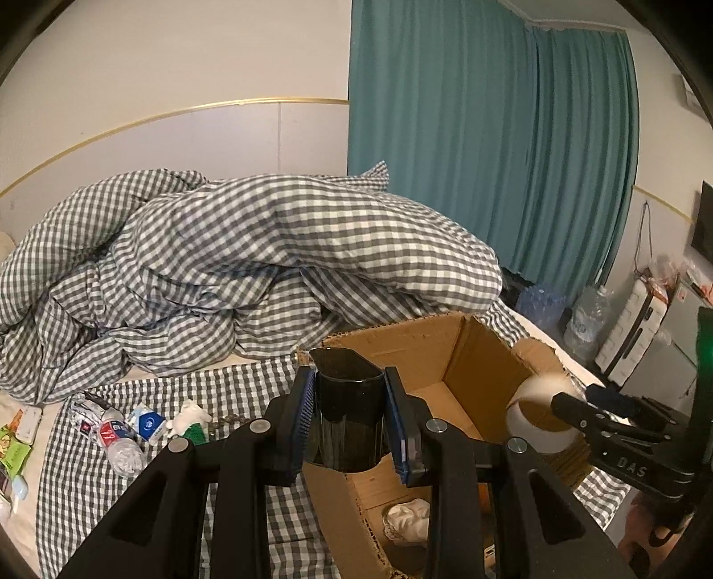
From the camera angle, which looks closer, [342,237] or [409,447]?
[409,447]

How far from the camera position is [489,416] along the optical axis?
1.122 feet

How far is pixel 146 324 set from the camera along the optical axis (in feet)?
1.426

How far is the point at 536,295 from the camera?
4.876 ft

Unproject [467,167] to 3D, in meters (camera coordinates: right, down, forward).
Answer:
(0.821, -0.930, 1.564)

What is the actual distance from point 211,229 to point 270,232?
0.295 ft

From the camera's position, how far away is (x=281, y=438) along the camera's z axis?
0.073 meters

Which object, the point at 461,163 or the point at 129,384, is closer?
the point at 129,384

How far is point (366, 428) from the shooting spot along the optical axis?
102 millimetres

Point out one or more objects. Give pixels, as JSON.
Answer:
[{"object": "small plastic bottle", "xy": [119, 441]}]

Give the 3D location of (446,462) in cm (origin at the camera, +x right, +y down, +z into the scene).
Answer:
(2.6, 4.1, 6.0)

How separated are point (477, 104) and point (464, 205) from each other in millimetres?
759

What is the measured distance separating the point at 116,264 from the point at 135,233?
9.4cm

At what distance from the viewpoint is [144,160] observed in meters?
0.850

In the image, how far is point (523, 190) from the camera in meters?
1.774

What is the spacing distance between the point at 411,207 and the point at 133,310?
0.569m

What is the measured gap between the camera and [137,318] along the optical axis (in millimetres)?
415

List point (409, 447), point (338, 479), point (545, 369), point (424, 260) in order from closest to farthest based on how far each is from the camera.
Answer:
point (409, 447)
point (338, 479)
point (545, 369)
point (424, 260)
